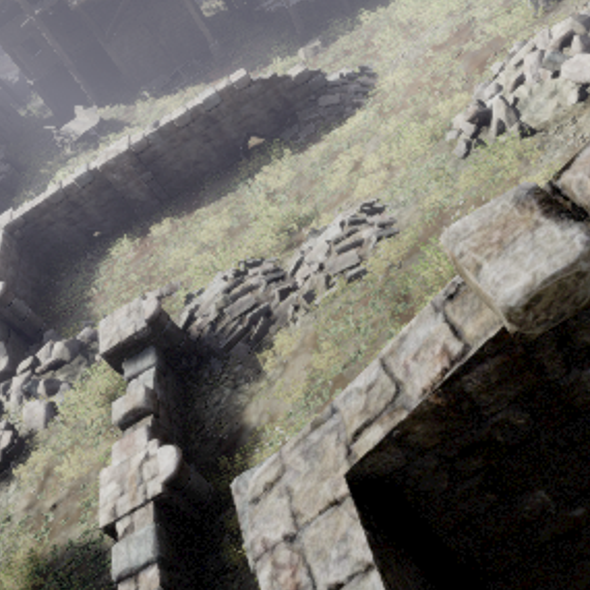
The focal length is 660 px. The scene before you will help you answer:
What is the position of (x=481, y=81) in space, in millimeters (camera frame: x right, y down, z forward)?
(5143, -5847, 17954)

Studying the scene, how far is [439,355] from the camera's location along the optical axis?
3918mm

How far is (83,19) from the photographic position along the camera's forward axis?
114 ft

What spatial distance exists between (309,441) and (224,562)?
25.5 ft

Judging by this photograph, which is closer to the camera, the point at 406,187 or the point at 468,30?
the point at 406,187

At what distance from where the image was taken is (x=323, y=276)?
15142 millimetres

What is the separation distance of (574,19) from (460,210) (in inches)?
214

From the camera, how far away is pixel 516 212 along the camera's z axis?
3780 millimetres

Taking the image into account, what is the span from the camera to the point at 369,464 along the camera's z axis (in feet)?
13.2

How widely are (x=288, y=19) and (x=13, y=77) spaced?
3084cm

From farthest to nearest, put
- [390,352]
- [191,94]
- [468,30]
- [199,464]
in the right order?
[191,94]
[468,30]
[199,464]
[390,352]

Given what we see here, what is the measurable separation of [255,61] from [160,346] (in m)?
21.0

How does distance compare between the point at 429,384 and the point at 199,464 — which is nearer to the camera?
the point at 429,384

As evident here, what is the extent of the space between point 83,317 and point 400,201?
34.3 ft

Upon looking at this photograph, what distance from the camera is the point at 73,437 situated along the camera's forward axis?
52.4 feet

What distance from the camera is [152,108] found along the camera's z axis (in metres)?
34.2

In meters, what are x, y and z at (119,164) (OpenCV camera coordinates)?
(-5.97, -4.48, 23.03)

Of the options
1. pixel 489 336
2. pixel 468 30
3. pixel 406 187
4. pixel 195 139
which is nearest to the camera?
pixel 489 336

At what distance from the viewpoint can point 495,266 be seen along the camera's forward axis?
3.58 metres

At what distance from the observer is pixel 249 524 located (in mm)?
4265

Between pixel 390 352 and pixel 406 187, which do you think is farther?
pixel 406 187

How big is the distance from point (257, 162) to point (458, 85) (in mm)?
7348

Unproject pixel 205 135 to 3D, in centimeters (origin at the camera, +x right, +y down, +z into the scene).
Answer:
(-306, -560, 2340)
